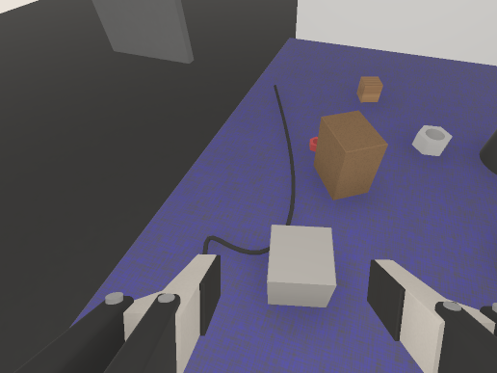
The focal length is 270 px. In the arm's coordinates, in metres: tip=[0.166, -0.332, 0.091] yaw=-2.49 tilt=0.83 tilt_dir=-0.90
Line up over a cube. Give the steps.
Cube: at (300, 266)
Spot straight below the gripper: (285, 338)
Error right in the picture ~ 0.010 m
Error up in the picture ~ 0.040 m
Picture right, in the arm's axes = (cos(yaw), sin(yaw)) = (cos(-2.49), sin(-2.49)) = (-0.795, -0.606)
Picture up, in the arm's axes = (-sin(yaw), cos(yaw)) = (0.606, -0.795)
Move = error right * picture right + error up * picture up = 0.010 * (-0.795, -0.606) + 0.040 * (0.606, -0.795) = (0.016, -0.038) m
Target = tip + move = (0.166, -0.332) + (0.016, -0.038) = (0.182, -0.370) m
Distance to move = sqrt(0.016**2 + (-0.038)**2) = 0.041 m
Lined up already (within 0.02 m)? 0.041 >= 0.02, so no
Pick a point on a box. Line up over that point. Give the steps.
Box: at (348, 153)
Spot straight below the gripper: (285, 338)
Error right in the picture ~ 0.060 m
Error up in the picture ~ 0.149 m
Picture right, in the arm's axes = (cos(yaw), sin(yaw)) = (cos(-2.49), sin(-2.49)) = (-0.795, -0.606)
Picture up, in the arm's axes = (-sin(yaw), cos(yaw)) = (0.606, -0.795)
Move = error right * picture right + error up * picture up = 0.060 * (-0.795, -0.606) + 0.149 * (0.606, -0.795) = (0.043, -0.155) m
Target = tip + move = (0.166, -0.332) + (0.043, -0.155) = (0.209, -0.487) m
Distance to move = sqrt(0.043**2 + (-0.155)**2) = 0.161 m
Lined up already (within 0.02 m)? 0.161 >= 0.02, so no
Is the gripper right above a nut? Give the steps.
Nut: at (313, 144)
Spot straight below the gripper: (285, 338)
Error right in the picture ~ 0.040 m
Error up in the picture ~ 0.240 m
Picture right, in the arm's axes = (cos(yaw), sin(yaw)) = (cos(-2.49), sin(-2.49)) = (-0.795, -0.606)
Picture up, in the arm's axes = (-sin(yaw), cos(yaw)) = (0.606, -0.795)
Move = error right * picture right + error up * picture up = 0.040 * (-0.795, -0.606) + 0.240 * (0.606, -0.795) = (0.114, -0.215) m
Target = tip + move = (0.166, -0.332) + (0.114, -0.215) = (0.280, -0.547) m
Distance to move = sqrt(0.114**2 + (-0.215)**2) = 0.243 m
Lined up (within 0.02 m)? 0.243 >= 0.02, so no
